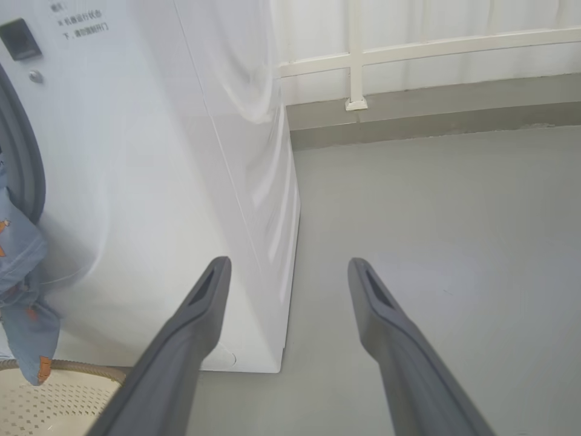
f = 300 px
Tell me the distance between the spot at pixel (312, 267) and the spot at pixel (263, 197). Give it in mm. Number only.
277
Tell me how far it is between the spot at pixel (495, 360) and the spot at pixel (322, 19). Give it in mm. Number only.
1003
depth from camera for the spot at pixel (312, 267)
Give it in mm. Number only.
633
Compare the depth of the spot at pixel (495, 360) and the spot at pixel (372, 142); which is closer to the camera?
spot at pixel (495, 360)
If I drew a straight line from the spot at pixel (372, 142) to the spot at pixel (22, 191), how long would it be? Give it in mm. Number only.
939
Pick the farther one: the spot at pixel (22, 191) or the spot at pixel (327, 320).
spot at pixel (327, 320)
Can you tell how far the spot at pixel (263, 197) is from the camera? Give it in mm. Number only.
406
